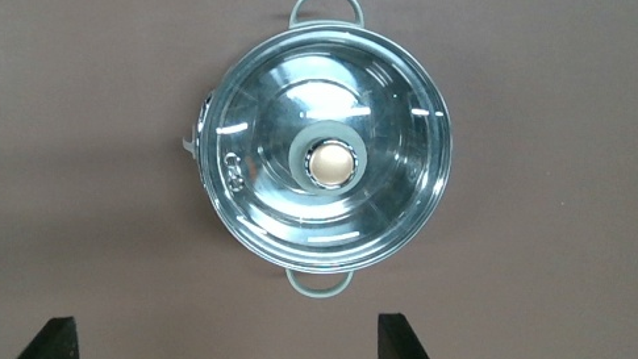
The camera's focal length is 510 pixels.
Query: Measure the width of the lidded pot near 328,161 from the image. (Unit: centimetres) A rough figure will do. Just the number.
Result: 24
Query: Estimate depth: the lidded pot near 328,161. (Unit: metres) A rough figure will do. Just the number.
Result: 0.44
